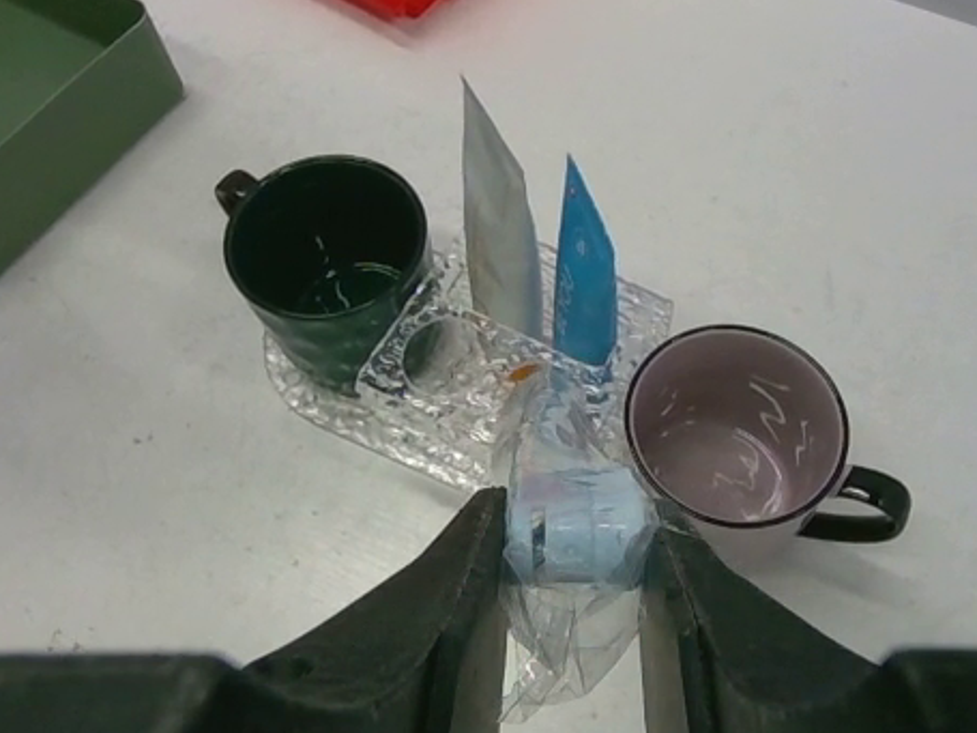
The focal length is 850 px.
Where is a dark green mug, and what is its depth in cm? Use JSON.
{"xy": [327, 243], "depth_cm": 43.2}
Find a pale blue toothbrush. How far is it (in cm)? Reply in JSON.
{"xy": [578, 480], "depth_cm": 14.3}
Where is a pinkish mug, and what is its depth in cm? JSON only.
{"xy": [739, 424], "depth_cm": 40.6}
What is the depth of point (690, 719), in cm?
7.7
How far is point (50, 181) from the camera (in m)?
0.46
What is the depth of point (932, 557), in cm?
40.4
